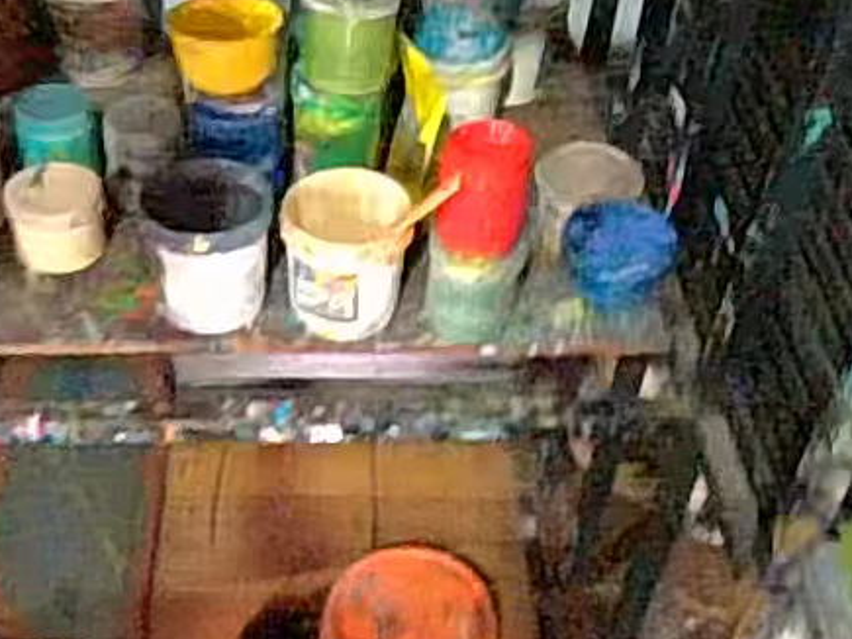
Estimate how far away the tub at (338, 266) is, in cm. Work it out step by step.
Edge pixels: (345, 167), (345, 345)
True size ≈ 17.7 cm
Size in pixels = 345 − 167 = 178 px
Focal length ≈ 1150 px
Depth = focal length × true size / size in pixels = 1150 × 17.7 / 178 = 114.4 cm
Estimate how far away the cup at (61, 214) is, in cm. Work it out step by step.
Edge pixels: (55, 162), (55, 280)
True size ≈ 12.4 cm
Size in pixels = 280 − 162 = 118 px
Depth = focal length × true size / size in pixels = 1150 × 12.4 / 118 = 120.8 cm
